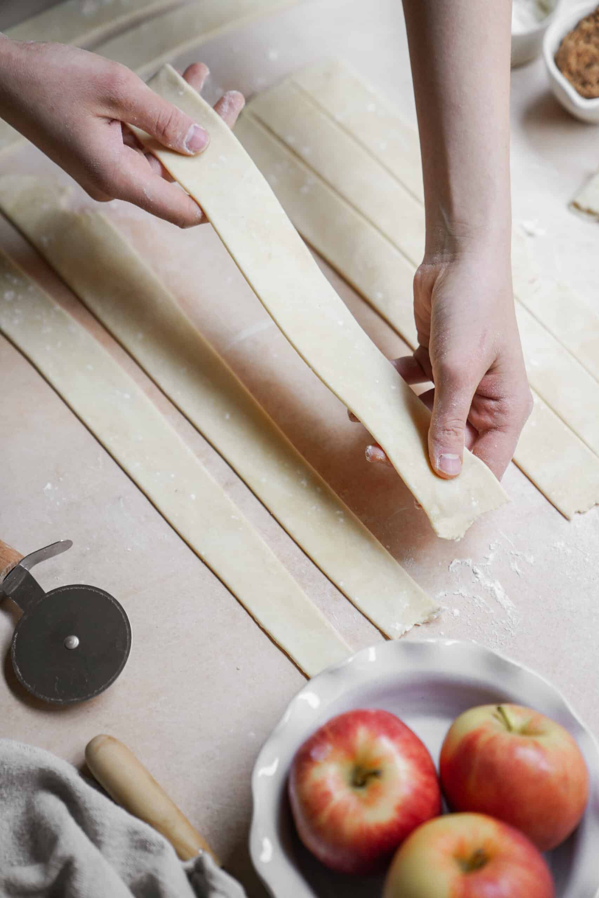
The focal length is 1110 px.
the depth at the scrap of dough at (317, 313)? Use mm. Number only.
631
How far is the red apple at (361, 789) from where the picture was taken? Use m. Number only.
0.489
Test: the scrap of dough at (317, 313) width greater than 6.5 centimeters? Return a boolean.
False
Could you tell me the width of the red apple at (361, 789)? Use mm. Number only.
72
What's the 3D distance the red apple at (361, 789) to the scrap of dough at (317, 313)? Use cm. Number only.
26.8
